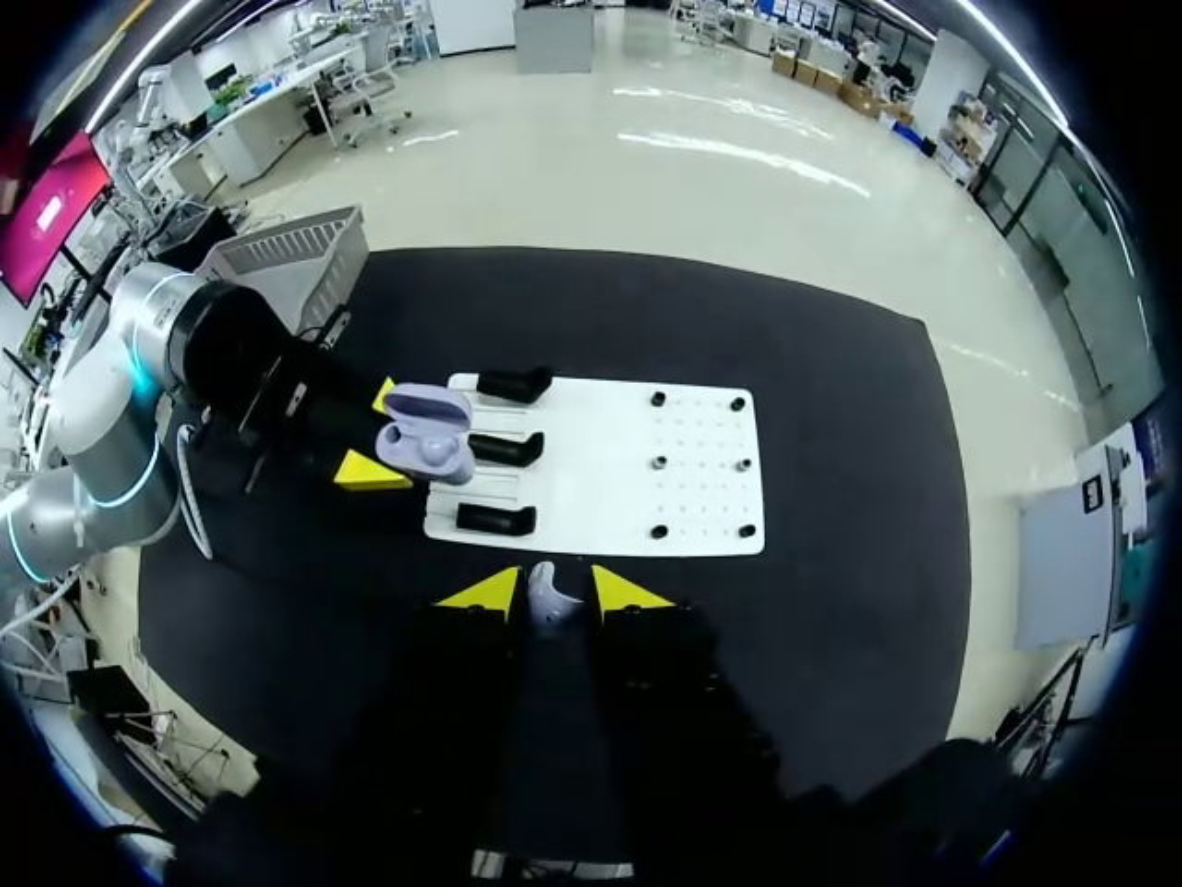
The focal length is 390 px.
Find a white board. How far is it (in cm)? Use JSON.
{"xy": [597, 490], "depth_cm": 32.6}
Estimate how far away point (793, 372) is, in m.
0.374
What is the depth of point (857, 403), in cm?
36.0
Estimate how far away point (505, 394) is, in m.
0.338
